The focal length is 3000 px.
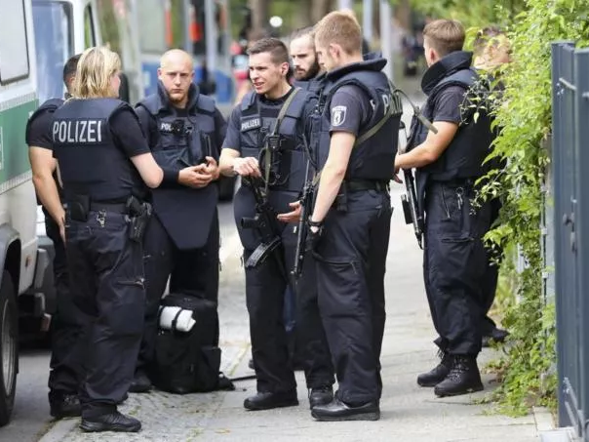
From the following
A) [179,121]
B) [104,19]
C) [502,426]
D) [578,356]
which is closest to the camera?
[578,356]

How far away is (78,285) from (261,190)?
1.20 m

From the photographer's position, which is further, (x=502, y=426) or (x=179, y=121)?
(x=179, y=121)

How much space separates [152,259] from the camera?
16421mm

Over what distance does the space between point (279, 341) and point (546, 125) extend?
2.47 metres

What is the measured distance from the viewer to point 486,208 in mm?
15423

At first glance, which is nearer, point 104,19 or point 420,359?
point 420,359

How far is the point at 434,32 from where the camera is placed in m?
15.7

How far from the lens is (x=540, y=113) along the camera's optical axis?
13400 millimetres

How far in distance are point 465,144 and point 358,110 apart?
4.95 ft

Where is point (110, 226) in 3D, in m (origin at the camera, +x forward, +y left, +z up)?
(14.19, 0.87, -0.03)

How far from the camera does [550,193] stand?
44.3 ft

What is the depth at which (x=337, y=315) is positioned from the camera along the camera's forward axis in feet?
46.9

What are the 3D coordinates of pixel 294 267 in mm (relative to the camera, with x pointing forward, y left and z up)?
(14656, 2, -228)

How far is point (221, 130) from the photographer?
16796mm

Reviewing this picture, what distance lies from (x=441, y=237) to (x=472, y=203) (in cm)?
31

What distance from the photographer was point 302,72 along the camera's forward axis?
17.1m

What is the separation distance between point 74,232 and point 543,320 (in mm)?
2358

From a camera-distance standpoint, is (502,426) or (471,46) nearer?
(502,426)

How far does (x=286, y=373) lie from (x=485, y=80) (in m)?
1.83

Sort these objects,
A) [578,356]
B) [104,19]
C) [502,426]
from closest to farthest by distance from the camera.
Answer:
1. [578,356]
2. [502,426]
3. [104,19]

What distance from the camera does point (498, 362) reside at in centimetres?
1645

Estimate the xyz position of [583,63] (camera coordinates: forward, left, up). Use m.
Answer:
(10.20, -0.98, 0.53)
